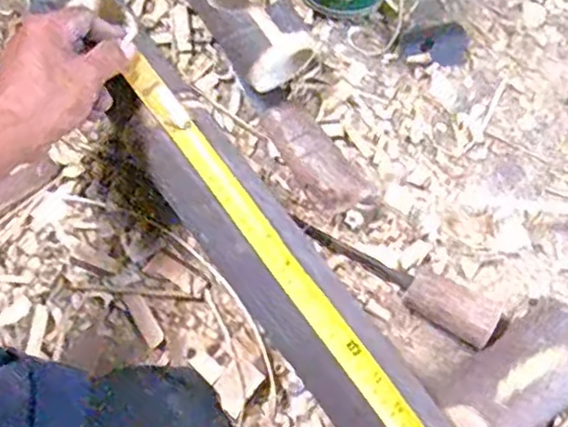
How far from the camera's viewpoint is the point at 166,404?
21.66 inches

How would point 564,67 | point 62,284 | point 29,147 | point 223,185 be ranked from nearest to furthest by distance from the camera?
point 29,147, point 223,185, point 62,284, point 564,67

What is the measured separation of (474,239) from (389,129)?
4.99 inches

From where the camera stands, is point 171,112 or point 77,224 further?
point 77,224

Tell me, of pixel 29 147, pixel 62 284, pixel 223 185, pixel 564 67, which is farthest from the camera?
pixel 564 67

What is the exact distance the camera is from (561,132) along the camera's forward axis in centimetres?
60.5

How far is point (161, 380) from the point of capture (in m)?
0.557

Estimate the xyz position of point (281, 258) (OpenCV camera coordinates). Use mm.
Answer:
(-2, 34, 492)

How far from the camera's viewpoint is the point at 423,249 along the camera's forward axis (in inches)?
22.78

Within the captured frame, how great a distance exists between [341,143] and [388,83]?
0.249 feet

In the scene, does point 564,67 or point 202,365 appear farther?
point 564,67

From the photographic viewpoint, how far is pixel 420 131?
0.598 metres

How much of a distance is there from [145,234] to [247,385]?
0.512 ft

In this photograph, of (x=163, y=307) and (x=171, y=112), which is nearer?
(x=171, y=112)

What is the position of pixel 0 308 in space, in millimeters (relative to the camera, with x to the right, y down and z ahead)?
(-239, 80, 557)

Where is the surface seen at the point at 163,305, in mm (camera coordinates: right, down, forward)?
(-105, 80, 569)

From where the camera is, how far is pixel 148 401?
551 mm

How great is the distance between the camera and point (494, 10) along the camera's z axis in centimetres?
62.3

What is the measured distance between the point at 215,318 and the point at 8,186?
0.690 ft

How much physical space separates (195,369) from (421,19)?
1.258 ft

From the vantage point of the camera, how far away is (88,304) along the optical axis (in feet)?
1.853

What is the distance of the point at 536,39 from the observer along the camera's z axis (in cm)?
61.9

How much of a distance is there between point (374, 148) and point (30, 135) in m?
0.296
